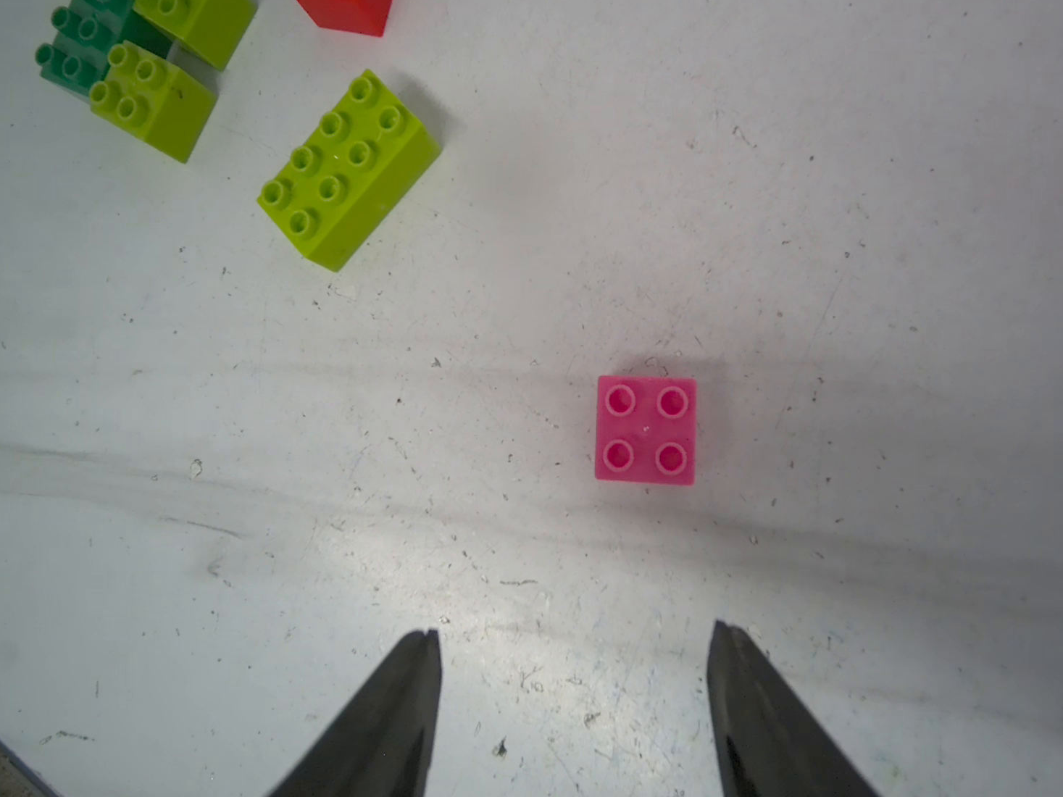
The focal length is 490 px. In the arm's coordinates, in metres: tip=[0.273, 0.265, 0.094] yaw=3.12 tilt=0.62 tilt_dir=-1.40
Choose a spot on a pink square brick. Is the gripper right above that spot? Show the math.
Pink square brick: at (645, 431)
Spot straight below the gripper: (604, 567)
Error right in the image ~ 0.015 m
Error up in the image ~ 0.044 m
Image right, in the arm's axes = (cos(yaw), sin(yaw)) = (cos(3.12), sin(3.12)) = (-1.000, 0.022)
Image up, in the arm's axes = (-sin(yaw), cos(yaw)) = (-0.022, -1.000)
Move = error right * image right + error up * image up = 0.015 * (-1.000, 0.022) + 0.044 * (-0.022, -1.000) = (-0.016, -0.044) m
Goal = tip + move = (0.273, 0.265) + (-0.016, -0.044) = (0.257, 0.221) m
Length of the move = sqrt((-0.016)**2 + (-0.044)**2) = 0.047 m
Lined up (within 0.02 m)? 0.047 >= 0.02, so no
